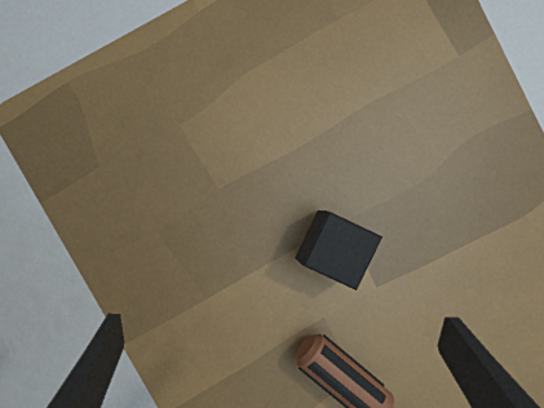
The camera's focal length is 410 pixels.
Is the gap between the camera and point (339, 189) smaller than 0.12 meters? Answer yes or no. no
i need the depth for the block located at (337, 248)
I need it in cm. I'd estimate 22.1 centimeters.
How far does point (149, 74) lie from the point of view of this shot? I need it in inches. It's roughly 9.6 inches from the lens.
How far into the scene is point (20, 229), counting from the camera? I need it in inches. That's 9.4 inches.
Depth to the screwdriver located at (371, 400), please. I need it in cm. Approximately 23.2 centimeters.
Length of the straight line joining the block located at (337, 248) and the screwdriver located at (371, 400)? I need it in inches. It comes to 3.6 inches.
